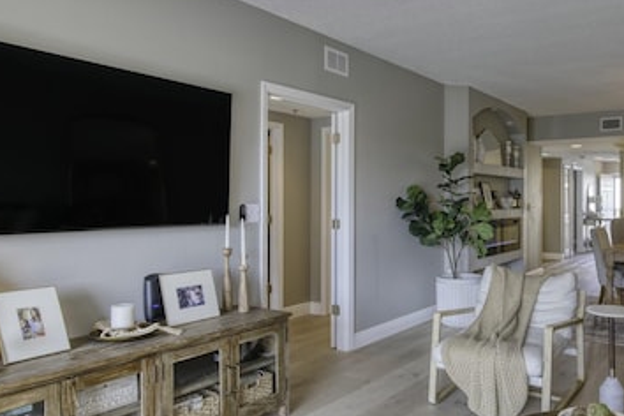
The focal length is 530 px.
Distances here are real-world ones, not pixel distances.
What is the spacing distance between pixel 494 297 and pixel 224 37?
2452mm

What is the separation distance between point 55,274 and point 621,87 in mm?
5591

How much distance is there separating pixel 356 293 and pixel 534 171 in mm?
4756

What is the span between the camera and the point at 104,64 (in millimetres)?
2970

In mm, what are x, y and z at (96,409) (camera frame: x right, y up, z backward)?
(-924, -888, -2522)

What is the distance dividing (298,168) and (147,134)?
2.77m

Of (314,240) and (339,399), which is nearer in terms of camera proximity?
(339,399)

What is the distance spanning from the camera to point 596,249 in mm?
5128

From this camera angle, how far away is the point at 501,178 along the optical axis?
269 inches

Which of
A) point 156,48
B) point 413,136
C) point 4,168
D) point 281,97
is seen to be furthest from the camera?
point 413,136

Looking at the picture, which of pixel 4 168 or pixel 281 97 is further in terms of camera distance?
pixel 281 97

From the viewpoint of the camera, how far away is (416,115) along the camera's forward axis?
17.4 feet

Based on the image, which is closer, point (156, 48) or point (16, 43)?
point (16, 43)

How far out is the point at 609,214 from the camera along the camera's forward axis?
42.9 feet

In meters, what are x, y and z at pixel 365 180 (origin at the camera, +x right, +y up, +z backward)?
(0.50, 0.25, -4.70)

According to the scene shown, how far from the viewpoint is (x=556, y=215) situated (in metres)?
10.8

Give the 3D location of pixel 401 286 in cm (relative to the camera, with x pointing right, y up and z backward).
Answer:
(90, -78, -516)

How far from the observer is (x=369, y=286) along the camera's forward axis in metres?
4.77

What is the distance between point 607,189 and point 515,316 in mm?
11889

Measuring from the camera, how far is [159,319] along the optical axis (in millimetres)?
3021

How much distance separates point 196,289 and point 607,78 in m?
4.56

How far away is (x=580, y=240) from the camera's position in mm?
11797

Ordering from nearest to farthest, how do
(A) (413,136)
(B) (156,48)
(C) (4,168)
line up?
(C) (4,168)
(B) (156,48)
(A) (413,136)
